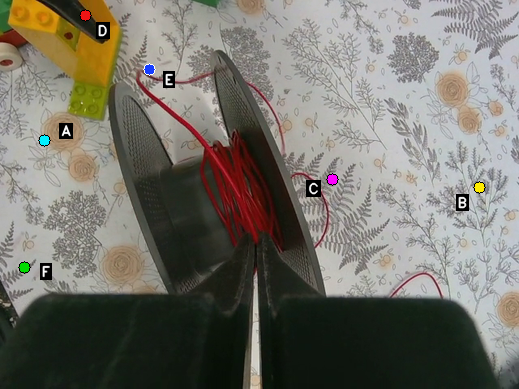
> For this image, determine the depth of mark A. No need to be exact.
Mark A sits about 32 cm away.
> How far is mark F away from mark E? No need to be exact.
Just about 23 cm.
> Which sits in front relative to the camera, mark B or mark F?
Going with mark F.
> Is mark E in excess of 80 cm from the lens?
No.
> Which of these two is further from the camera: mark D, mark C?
That would be mark C.
